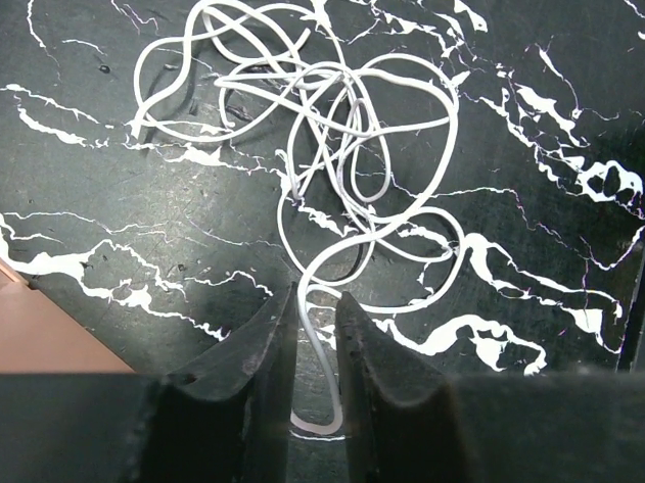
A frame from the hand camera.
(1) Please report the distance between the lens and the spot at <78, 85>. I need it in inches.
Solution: about 7.1 inches
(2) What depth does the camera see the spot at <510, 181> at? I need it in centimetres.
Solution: about 22.6 centimetres
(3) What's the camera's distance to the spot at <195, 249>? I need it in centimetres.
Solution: about 18.8 centimetres
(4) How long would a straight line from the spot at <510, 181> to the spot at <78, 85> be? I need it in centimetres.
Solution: about 20.4 centimetres
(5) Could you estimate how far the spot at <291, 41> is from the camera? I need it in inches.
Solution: about 8.0 inches
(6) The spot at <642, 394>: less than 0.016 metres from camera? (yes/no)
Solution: no
